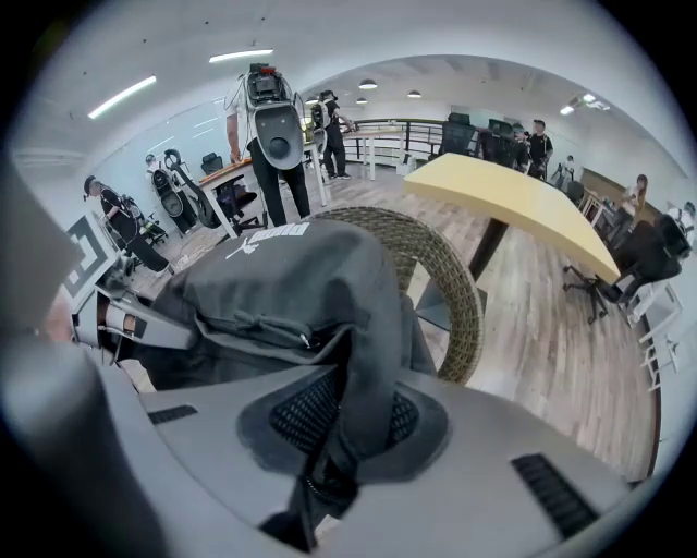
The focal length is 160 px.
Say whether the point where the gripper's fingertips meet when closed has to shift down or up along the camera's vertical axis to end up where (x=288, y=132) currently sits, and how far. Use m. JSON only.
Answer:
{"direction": "up", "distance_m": 1.043}

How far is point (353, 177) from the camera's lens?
104.63 inches

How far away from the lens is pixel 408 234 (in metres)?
0.346

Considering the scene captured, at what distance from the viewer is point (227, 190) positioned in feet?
3.741

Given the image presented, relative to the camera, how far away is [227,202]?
3.878 feet

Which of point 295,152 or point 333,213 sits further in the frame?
point 295,152

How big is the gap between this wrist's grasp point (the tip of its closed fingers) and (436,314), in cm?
92.3

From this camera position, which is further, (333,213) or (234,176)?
(234,176)

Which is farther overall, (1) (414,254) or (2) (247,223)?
(2) (247,223)

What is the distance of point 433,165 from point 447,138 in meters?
2.473

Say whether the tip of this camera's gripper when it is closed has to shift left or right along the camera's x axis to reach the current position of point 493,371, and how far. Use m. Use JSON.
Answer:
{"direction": "right", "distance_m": 0.754}

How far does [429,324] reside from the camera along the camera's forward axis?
85.4cm

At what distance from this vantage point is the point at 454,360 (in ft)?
0.905

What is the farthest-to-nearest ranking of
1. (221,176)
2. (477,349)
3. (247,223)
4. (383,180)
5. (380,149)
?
(380,149) > (383,180) > (247,223) > (221,176) > (477,349)

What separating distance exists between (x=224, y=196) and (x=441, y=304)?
1.912m

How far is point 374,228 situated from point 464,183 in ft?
0.868

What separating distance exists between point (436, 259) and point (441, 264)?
0.049 ft

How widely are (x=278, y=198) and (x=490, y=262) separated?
1798 millimetres

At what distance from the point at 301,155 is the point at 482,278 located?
1.550 m

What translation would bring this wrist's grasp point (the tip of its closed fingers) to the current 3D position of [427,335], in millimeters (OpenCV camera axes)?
(421, 245, 712)

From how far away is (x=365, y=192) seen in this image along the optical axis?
6.932ft

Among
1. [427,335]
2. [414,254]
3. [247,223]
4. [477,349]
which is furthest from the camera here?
[247,223]

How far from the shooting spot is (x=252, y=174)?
121.9 centimetres

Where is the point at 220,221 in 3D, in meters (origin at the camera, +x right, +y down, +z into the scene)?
(-1.194, -0.535, 1.224)

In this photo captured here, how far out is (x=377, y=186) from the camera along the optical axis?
2.242 meters

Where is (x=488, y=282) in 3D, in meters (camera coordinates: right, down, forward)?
(0.983, 0.018, 0.974)

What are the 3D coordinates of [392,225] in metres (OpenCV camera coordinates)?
(0.094, -0.125, 0.356)
